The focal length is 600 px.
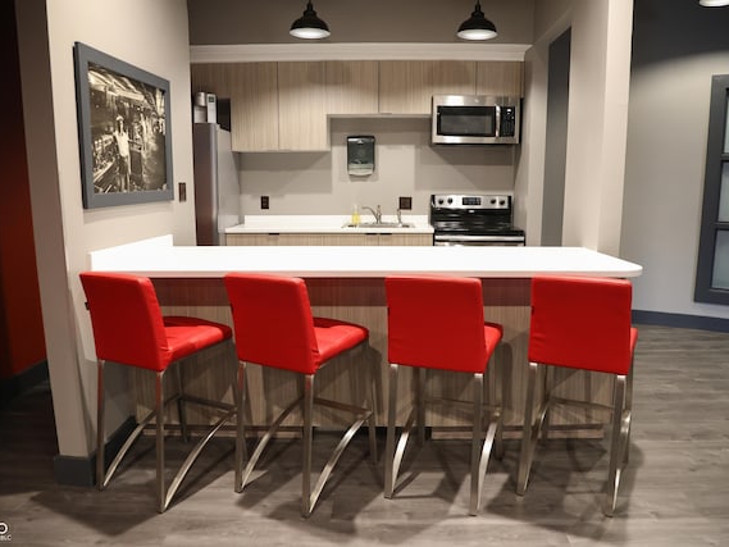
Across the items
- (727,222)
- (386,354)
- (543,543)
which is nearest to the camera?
(543,543)

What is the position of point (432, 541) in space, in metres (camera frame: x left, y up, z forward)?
(-0.24, -0.96, 2.15)

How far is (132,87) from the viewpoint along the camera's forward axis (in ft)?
9.66

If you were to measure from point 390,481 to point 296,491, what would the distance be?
40 centimetres

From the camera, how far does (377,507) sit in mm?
2359

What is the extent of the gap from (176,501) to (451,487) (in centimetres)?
112

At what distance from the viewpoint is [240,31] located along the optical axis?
5.13m

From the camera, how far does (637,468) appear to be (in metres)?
2.65

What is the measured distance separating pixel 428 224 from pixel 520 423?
2.81m

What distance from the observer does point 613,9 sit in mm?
2981

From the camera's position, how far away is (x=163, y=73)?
3354 mm

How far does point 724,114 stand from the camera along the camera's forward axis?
4678mm

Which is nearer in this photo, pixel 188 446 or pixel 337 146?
pixel 188 446

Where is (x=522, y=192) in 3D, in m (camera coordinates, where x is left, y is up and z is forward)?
(-1.35, 0.69, 5.11)

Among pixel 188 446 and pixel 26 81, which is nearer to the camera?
pixel 26 81

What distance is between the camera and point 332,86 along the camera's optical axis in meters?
4.99

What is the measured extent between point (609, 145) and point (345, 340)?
175 centimetres

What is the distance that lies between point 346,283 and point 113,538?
135cm

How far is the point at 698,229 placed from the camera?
193 inches

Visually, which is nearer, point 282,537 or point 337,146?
point 282,537

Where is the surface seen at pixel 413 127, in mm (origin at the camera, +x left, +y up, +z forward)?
(-434, 1300, 5353)

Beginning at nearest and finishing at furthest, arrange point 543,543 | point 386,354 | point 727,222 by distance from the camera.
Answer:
point 543,543 < point 386,354 < point 727,222

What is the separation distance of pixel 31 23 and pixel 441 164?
3.69m
